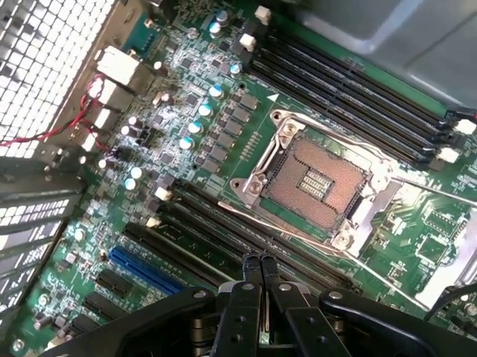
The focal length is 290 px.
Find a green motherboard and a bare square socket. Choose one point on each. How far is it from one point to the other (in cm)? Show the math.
Green motherboard: at (186, 103), depth ≈ 21.1 cm
Bare square socket: at (314, 183), depth ≈ 20.4 cm
Difference in the image plane ≈ 10.7 cm
Depth difference = 21.1 − 20.4 = 0.7 cm
Distance = √(difference in the image plane² + depth difference²) = √(10.7² + 0.7²) = 10.7 cm
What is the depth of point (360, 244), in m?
0.189
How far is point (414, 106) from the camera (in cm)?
19.5
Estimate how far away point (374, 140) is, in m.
0.197
